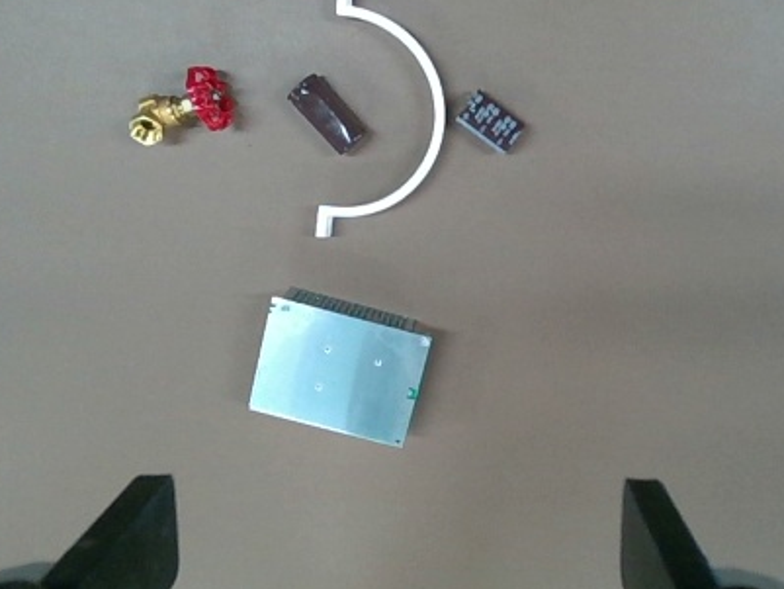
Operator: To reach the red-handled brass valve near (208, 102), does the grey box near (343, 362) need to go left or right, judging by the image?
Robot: Left
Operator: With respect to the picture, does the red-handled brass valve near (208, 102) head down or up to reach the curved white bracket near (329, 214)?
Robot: Down
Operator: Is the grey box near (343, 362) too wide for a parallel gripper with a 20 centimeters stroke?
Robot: No
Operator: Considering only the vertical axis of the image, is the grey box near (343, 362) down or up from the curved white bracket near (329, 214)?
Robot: Down
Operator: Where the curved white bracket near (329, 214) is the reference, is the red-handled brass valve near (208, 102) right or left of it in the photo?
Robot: Left
